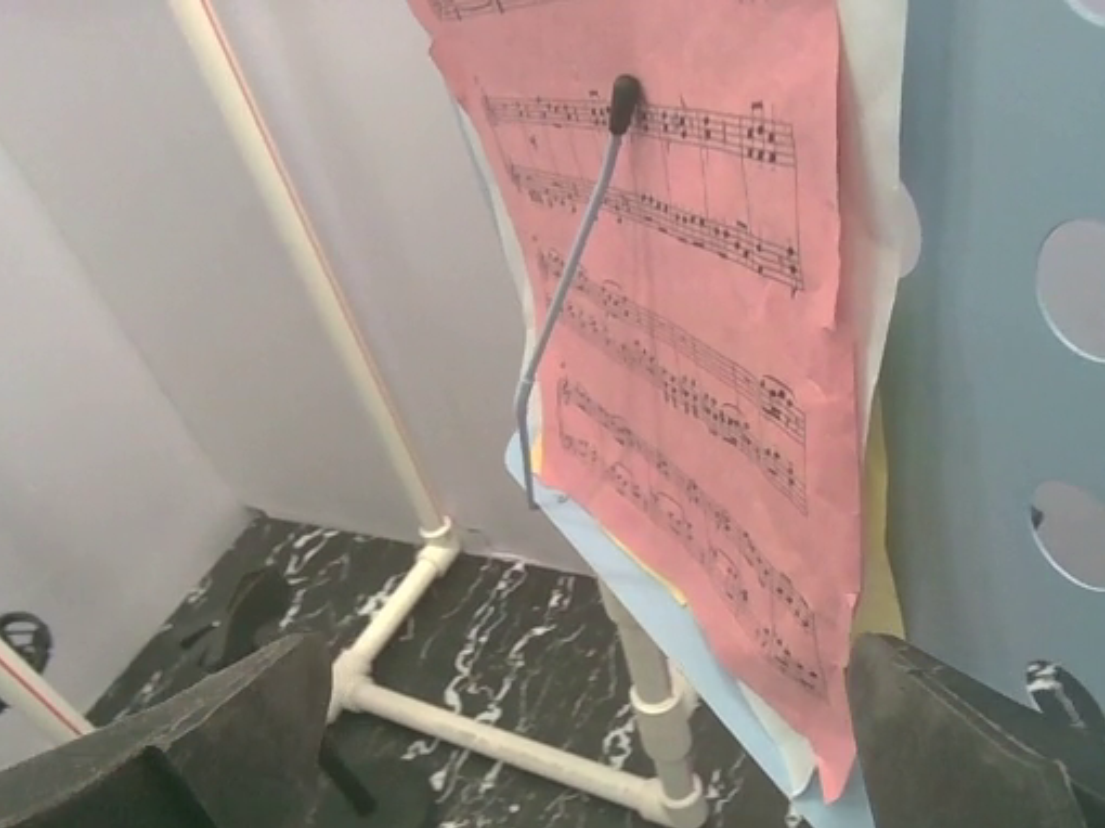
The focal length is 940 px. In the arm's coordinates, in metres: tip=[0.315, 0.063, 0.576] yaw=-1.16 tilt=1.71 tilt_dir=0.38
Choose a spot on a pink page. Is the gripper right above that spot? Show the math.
Pink page: at (698, 326)
Where the gripper would land: below the picture
Error right in the picture: about 0.026 m
Error up in the picture: about 0.121 m
Picture right, in the arm's axes = (cos(yaw), sin(yaw)) = (cos(-1.16), sin(-1.16)) = (0.399, -0.917)
Picture up, in the arm's axes = (-sin(yaw), cos(yaw)) = (0.917, 0.399)
Move = error right * picture right + error up * picture up = 0.026 * (0.399, -0.917) + 0.121 * (0.917, 0.399) = (0.121, 0.024) m
Target = tip + move = (0.315, 0.063) + (0.121, 0.024) = (0.436, 0.087) m
Distance to move = sqrt(0.121^2 + 0.024^2) = 0.123 m
Lined up (within 0.02 m)? 0.123 >= 0.02, so no
